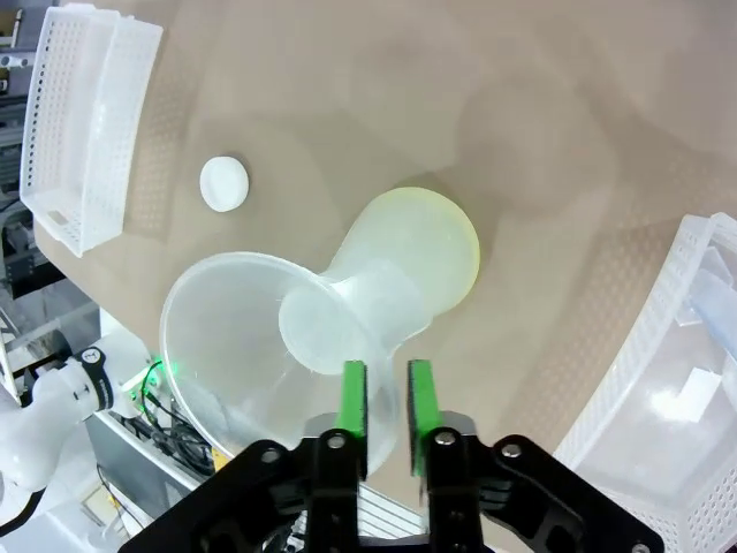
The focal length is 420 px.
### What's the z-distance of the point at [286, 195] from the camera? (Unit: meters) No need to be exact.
About 0.37 meters

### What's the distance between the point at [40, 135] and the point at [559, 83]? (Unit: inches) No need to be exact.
About 25 inches

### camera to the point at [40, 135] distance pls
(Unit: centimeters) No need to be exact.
About 44 centimeters

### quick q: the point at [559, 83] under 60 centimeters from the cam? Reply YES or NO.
YES

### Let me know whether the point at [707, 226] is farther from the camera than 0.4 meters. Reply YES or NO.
NO

